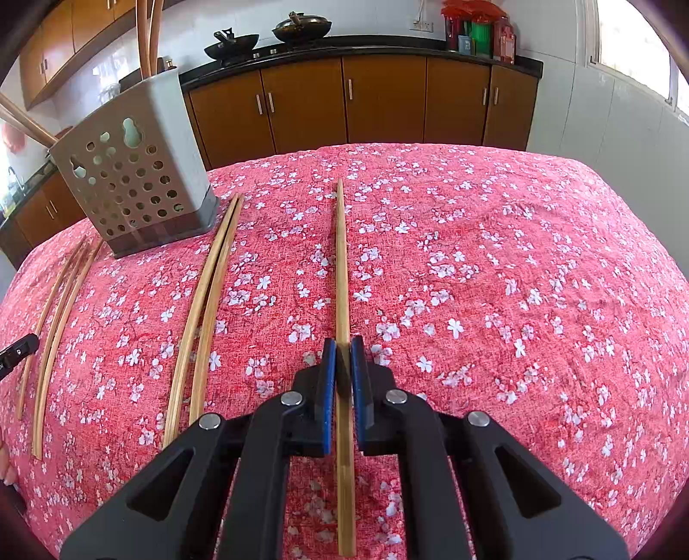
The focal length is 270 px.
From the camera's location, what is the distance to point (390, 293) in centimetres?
15.3

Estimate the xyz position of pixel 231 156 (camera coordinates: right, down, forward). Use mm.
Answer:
(-606, -662, 1227)

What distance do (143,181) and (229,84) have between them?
1.214 metres

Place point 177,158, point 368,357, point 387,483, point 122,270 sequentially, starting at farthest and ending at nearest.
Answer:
point 122,270, point 177,158, point 368,357, point 387,483

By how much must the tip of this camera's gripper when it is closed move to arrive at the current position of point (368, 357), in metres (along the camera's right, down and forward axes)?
(0.011, 0.002, -0.002)

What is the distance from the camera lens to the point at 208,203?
213 millimetres

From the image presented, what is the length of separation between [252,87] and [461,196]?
1.246m

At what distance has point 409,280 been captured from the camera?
158 millimetres

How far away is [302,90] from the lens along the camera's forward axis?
3.347ft

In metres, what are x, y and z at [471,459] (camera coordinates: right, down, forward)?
(0.032, 0.045, 0.050)

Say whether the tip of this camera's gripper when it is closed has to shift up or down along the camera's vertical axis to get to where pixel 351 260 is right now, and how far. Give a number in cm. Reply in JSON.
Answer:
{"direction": "up", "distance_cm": 4.9}

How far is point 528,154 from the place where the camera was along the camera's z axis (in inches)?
12.13

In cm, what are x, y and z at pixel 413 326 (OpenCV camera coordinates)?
(3.7, 2.5, 13.6)

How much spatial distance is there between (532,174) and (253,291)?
349 mm

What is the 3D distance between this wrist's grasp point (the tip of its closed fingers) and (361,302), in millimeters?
33

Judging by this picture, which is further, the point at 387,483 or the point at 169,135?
the point at 169,135

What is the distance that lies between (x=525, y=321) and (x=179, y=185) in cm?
26.2

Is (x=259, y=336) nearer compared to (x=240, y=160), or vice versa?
(x=259, y=336)

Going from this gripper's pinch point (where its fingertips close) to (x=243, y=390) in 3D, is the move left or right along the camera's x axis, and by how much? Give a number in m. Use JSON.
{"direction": "left", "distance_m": 0.052}

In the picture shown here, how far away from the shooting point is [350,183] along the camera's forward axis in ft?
0.790

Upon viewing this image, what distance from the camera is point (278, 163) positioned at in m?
0.283

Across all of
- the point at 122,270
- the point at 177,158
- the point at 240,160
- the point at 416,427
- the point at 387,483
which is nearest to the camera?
the point at 416,427

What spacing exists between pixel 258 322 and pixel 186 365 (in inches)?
1.98

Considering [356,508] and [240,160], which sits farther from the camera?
[240,160]

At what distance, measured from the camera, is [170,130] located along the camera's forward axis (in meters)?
0.139

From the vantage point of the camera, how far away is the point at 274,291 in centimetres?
16.0

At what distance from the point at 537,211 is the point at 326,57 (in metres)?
1.216
